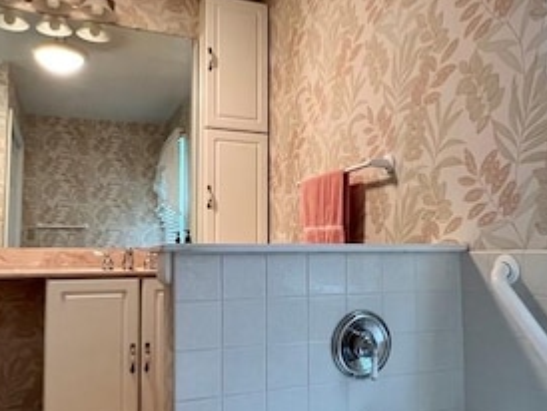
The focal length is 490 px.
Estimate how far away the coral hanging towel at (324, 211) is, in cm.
195.2
